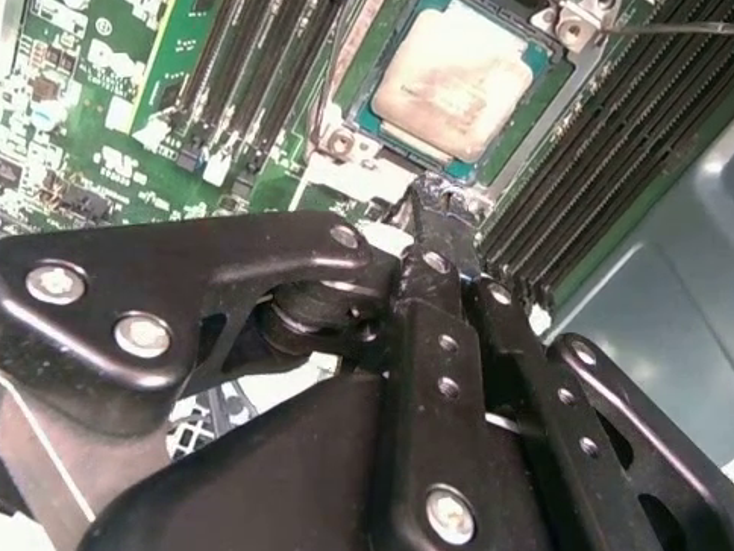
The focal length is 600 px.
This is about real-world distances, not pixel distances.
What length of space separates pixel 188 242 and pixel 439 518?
0.053 metres

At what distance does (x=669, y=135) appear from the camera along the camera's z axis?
204 millimetres

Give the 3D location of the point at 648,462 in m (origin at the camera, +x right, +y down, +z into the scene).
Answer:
(0.048, 0.032, 0.101)

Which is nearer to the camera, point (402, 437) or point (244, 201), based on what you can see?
point (402, 437)

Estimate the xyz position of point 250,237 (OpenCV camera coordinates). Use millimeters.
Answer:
(-19, -6, 99)

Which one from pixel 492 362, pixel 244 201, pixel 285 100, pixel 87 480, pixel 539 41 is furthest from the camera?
pixel 244 201

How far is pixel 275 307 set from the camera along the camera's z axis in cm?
10.9

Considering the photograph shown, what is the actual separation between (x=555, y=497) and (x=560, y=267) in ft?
0.567

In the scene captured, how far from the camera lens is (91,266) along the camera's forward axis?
2.97 inches

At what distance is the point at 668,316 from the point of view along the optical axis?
0.195m

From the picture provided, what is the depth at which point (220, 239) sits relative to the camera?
95 millimetres

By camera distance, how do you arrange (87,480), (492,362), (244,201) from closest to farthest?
(87,480)
(492,362)
(244,201)

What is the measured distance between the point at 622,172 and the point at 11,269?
0.199m

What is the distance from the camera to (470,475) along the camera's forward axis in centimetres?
6.9

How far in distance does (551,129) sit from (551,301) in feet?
0.226

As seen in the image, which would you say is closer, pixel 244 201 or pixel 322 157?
pixel 322 157

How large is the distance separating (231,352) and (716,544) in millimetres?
81

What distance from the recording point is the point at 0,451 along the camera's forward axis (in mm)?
70

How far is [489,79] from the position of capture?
19.3cm

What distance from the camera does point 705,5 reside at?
181mm

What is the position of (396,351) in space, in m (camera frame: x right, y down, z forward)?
(0.004, 0.011, 0.089)

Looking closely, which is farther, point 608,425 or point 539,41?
point 539,41
